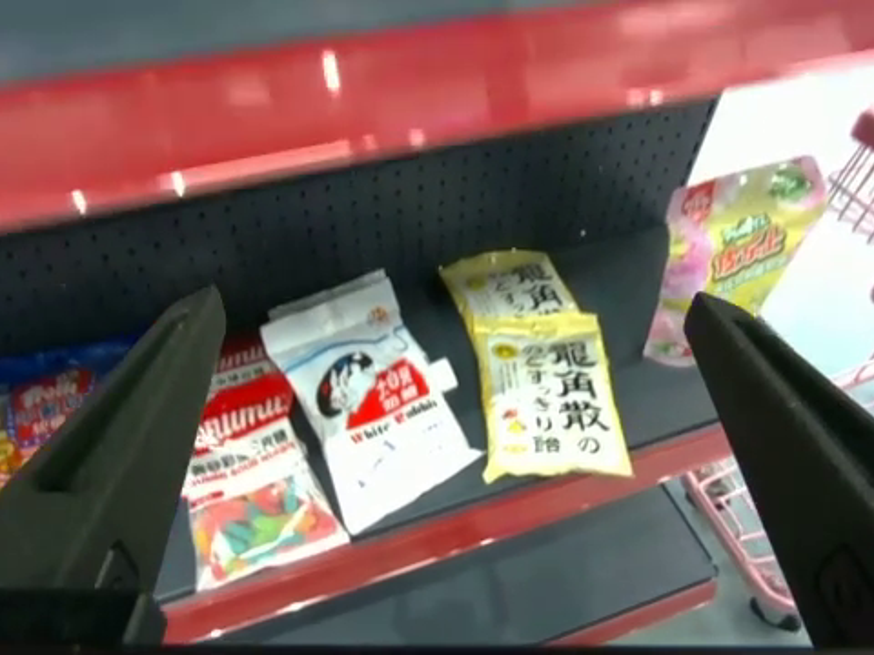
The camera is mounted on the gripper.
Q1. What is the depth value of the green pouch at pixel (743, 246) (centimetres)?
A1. Roughly 53.6 centimetres.

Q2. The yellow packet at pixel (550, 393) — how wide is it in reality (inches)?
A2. My estimate is 4.7 inches.

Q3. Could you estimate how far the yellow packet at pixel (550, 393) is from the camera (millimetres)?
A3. The depth is 563 millimetres.

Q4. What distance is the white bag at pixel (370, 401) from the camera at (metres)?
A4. Roughly 0.542 metres.

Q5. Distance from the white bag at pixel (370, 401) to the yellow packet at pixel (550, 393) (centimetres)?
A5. The distance is about 17.0 centimetres.

